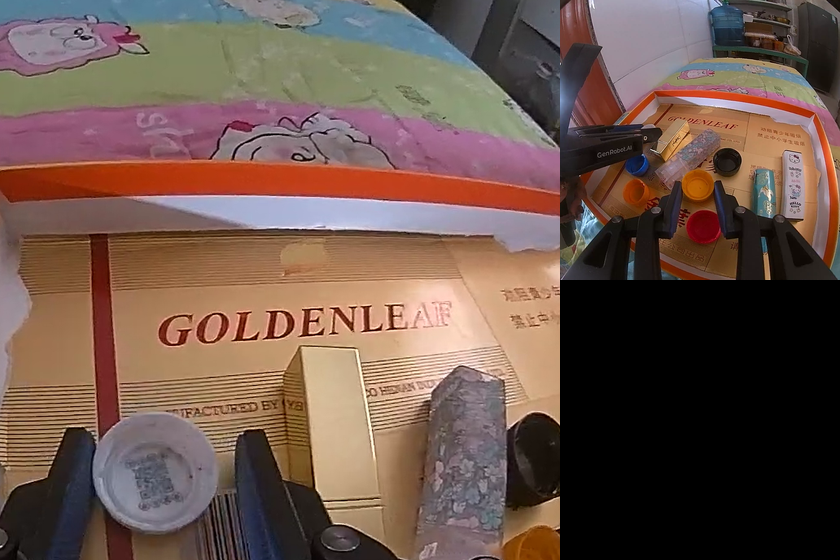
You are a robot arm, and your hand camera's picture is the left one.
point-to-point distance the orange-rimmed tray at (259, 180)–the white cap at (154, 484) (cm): 10.8
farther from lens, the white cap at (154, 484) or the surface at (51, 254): surface at (51, 254)
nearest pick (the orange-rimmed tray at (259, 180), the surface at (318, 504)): surface at (318, 504)
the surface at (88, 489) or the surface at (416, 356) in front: surface at (88, 489)
